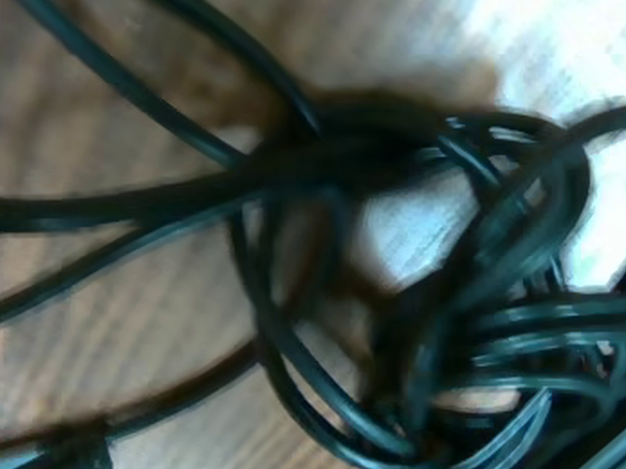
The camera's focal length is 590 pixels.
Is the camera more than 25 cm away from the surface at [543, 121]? Nope
